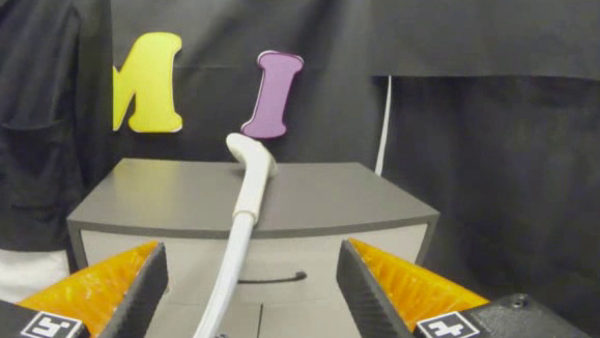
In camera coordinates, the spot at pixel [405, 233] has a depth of 51.0 cm.
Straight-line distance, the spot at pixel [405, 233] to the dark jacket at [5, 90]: 70.0 cm.
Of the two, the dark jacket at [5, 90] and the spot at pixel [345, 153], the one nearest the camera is the dark jacket at [5, 90].
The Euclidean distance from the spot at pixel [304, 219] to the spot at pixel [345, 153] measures 68.6 cm.
